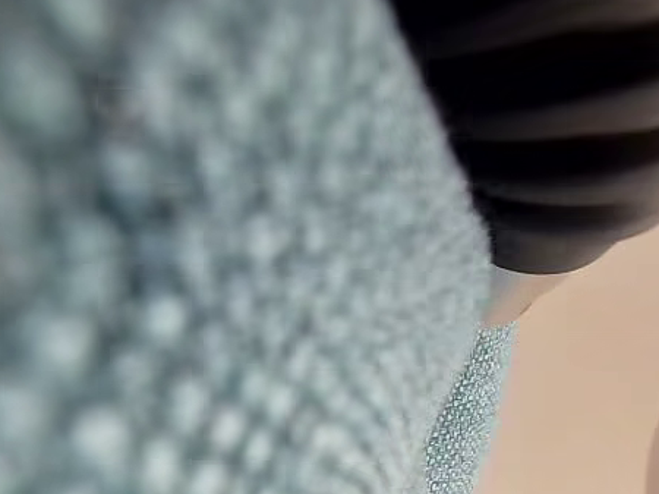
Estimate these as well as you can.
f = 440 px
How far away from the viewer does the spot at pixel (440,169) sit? 6.4cm
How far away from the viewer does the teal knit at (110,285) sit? 3.6cm
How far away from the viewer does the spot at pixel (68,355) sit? 3.4cm
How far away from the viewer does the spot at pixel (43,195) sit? 3.2cm
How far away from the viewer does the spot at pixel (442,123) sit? 6.3cm
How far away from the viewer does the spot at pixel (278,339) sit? 4.8cm
